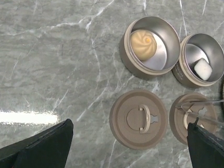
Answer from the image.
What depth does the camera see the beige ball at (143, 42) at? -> That's 0.386 meters.
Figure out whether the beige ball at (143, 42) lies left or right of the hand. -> Right!
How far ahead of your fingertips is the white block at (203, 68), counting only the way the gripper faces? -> Roughly 0.260 meters ahead of the tips.
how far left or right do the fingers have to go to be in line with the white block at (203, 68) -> Roughly 0.147 meters to the right for the white block at (203, 68).
